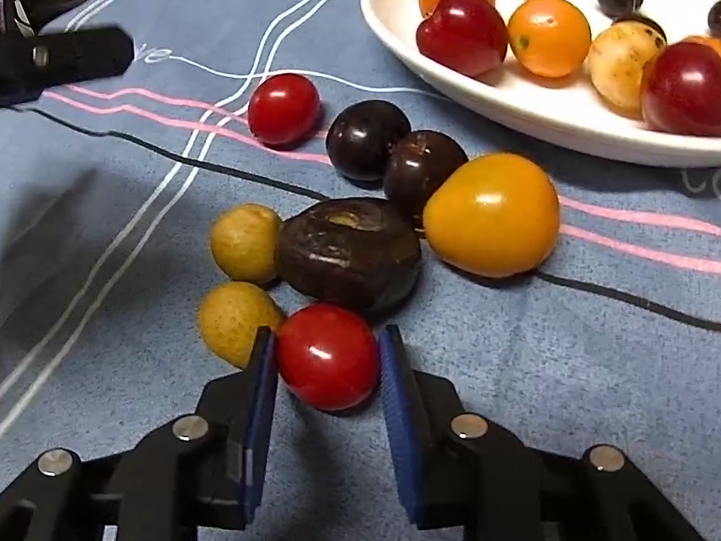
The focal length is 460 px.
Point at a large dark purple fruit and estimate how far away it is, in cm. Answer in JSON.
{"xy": [359, 142], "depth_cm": 16.4}
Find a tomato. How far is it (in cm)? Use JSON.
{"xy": [326, 351], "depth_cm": 11.2}
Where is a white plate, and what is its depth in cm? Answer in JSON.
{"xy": [397, 17], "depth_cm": 21.9}
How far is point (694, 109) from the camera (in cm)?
11.3
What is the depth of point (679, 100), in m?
0.116
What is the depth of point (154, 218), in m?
0.193
